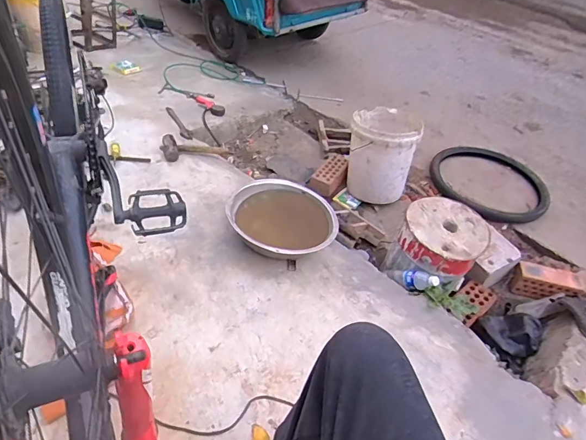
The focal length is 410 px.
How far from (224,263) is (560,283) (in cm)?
122.9

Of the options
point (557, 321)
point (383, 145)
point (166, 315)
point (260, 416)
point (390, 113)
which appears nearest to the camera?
point (260, 416)

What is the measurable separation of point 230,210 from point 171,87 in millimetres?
1207

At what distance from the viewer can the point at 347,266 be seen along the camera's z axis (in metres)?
1.37

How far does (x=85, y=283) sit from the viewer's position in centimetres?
69.7

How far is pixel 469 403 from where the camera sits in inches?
40.61

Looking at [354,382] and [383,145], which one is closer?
[354,382]

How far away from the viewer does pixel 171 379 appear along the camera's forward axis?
97.8cm

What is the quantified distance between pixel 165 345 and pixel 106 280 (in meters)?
0.25

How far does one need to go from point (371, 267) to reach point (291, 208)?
34.4 centimetres

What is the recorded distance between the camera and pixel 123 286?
3.748 ft

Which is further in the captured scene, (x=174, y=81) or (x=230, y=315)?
(x=174, y=81)

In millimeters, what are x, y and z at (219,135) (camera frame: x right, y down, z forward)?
(-375, -435, 2071)

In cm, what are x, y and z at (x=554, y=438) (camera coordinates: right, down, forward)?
(63.5, 53.2, 99.9)

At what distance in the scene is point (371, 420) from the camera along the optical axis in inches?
19.24

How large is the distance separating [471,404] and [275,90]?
2.13 meters

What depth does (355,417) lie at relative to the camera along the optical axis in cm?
49.5

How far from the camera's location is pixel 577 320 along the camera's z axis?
1.35 meters

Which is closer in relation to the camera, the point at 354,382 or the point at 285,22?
the point at 354,382

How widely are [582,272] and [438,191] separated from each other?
72.2cm

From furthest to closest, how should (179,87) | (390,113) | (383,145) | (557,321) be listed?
1. (179,87)
2. (390,113)
3. (383,145)
4. (557,321)

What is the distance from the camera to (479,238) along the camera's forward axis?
1.38 meters

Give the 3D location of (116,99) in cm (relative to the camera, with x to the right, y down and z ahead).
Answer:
(-87.9, -60.1, 199.8)
